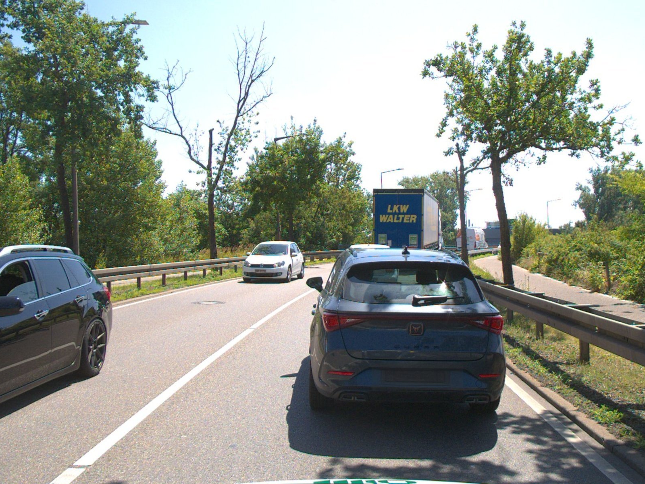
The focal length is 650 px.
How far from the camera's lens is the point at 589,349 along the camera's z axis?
781 cm

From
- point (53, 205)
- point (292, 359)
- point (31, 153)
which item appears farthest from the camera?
point (31, 153)

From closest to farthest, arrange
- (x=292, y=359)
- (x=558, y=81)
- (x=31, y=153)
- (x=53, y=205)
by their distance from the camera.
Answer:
(x=292, y=359) → (x=558, y=81) → (x=53, y=205) → (x=31, y=153)

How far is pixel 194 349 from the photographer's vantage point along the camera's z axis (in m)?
9.22

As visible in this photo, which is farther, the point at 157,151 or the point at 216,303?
the point at 157,151

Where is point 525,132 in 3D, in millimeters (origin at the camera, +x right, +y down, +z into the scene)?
(4680, -2412, 14983)

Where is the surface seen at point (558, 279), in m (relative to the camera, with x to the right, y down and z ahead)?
(8.09, 1.21, 22.22)

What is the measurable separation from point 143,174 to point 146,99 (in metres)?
13.0

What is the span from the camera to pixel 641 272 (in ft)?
46.6

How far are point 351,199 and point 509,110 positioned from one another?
41588mm

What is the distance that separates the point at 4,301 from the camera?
6668 millimetres

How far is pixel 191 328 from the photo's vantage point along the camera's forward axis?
37.4 ft

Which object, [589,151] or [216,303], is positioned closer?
[589,151]

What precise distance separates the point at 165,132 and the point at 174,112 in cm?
89

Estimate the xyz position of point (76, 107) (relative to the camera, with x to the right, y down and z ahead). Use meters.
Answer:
(-6.20, -3.22, 16.47)

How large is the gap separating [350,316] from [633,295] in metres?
12.6

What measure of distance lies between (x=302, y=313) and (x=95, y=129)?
22.7ft

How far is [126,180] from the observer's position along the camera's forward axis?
2940 centimetres

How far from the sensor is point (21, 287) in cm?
672

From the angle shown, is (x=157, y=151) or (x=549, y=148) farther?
(x=157, y=151)

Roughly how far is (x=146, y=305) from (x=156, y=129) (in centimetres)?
1234

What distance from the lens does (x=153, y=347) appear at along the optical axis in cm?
940

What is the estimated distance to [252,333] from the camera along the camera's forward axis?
11.0 meters
